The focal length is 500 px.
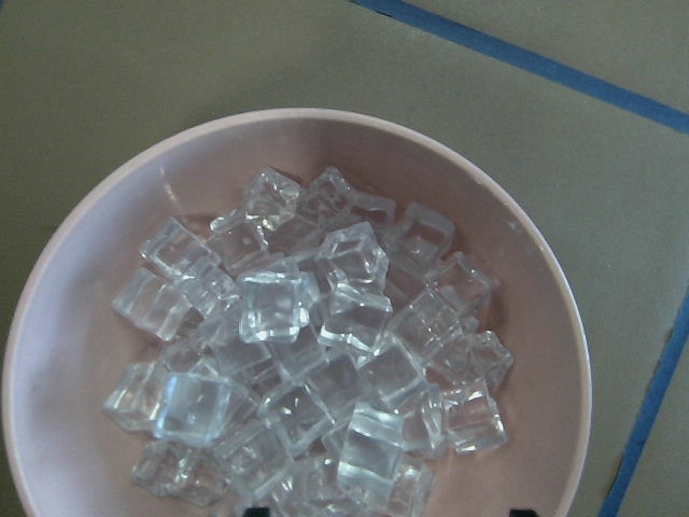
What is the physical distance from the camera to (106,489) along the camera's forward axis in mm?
206

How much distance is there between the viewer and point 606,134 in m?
0.267

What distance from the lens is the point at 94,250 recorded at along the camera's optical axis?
18.4 cm

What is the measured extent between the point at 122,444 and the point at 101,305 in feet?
0.207

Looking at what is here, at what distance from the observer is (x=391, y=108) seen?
0.264 m

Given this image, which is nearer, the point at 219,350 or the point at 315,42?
the point at 219,350

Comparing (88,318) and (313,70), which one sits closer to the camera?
(88,318)

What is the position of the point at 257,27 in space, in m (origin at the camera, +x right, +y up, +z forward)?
(-0.046, 0.121, 0.261)

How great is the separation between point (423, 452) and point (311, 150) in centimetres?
13.6

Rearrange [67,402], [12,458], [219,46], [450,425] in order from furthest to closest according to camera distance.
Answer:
[219,46] → [450,425] → [67,402] → [12,458]

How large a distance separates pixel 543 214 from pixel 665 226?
6.8cm

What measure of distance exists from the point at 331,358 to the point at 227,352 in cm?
4.3

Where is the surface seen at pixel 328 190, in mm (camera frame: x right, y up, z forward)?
(-7, 29, 215)

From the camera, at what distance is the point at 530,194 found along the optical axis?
0.267 metres

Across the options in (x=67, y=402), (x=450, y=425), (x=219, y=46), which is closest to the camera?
(x=67, y=402)

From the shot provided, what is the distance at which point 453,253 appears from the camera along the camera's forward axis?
21.3 cm

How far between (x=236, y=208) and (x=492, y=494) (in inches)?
6.39

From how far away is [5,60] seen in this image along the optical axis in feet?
0.853

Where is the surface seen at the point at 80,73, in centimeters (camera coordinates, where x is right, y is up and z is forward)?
(-13.9, 9.6, 26.1)

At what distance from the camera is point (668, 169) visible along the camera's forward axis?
0.880 feet

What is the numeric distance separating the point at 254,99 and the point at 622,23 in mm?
200

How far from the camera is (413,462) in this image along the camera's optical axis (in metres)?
0.216
